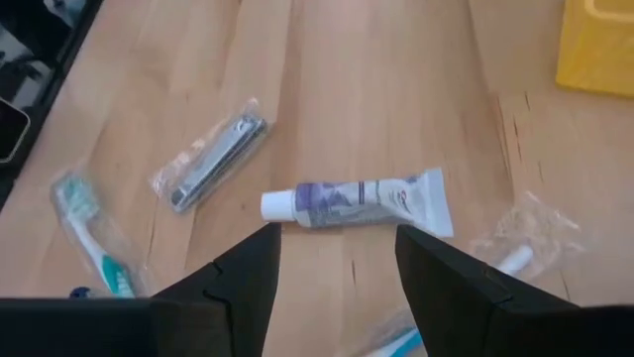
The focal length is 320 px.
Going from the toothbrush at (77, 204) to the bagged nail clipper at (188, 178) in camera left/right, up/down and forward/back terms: 7.1 cm right, 1.6 cm up and 0.0 cm forward.
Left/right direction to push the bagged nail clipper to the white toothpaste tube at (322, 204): right.
